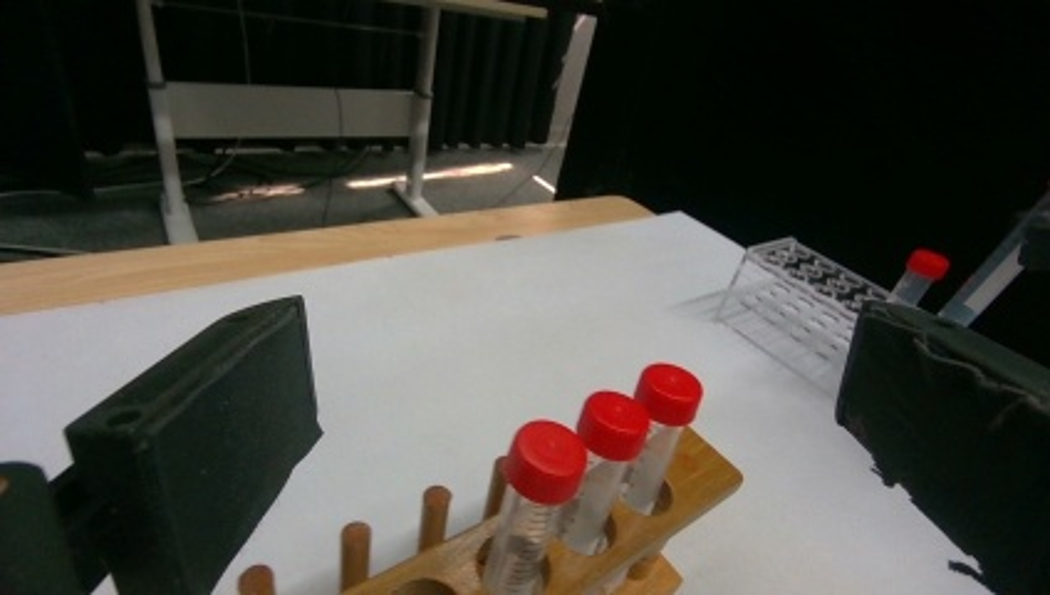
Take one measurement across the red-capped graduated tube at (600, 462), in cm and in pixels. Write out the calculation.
Real size ≈ 5.4 cm
Opposite edges: (572, 549), (623, 394)
Size in the image = √((623 - 572)² + (549 - 394)²) = 163 px
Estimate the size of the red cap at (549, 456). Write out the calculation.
Real size ≈ 2.1 cm
Opposite edges: (529, 496), (564, 427)
Size in the image = √((564 - 529)² + (496 - 427)²) = 77 px
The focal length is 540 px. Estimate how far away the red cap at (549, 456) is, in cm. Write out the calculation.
Depth = focal length × real size / size in the image = 540 × 2.1 / 77 = 14.7 cm
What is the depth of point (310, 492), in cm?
26.2
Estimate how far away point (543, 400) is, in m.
0.351
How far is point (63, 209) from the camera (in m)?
1.497
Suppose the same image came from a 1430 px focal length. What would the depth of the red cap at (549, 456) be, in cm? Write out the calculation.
Depth = focal length × real size / size in the image = 1430 × 2.1 / 77 = 39.0 cm
